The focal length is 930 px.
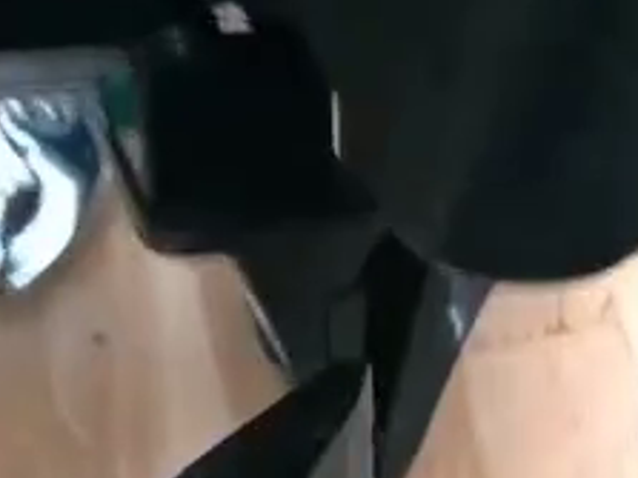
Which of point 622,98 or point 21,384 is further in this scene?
point 21,384

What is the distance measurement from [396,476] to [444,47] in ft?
0.37

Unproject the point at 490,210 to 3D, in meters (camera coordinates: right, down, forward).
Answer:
(0.013, -0.002, 0.071)

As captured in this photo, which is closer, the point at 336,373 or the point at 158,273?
the point at 336,373

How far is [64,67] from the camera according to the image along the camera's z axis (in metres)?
0.12

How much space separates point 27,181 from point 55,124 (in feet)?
0.05

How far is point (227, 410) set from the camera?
0.18m

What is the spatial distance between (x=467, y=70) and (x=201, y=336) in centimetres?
12.9

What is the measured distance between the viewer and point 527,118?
65 mm

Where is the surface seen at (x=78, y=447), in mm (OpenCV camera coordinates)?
(-43, 38, 176)

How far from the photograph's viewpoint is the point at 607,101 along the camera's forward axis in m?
0.06

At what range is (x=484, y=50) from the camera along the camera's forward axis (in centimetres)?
6.5

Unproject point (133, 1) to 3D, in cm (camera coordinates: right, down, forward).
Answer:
(-2.2, -2.9, 11.6)

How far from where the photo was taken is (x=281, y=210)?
0.12 m

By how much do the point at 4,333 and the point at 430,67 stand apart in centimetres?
13.7

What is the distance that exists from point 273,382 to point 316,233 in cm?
6.8

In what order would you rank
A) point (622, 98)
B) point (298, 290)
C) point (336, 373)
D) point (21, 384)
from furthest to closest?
point (21, 384)
point (298, 290)
point (336, 373)
point (622, 98)

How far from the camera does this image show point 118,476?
17.4 cm

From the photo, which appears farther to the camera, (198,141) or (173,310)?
(173,310)

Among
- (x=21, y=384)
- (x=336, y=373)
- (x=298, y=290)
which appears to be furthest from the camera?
(x=21, y=384)

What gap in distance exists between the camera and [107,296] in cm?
19.1

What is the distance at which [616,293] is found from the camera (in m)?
0.20

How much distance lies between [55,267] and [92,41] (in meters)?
0.09
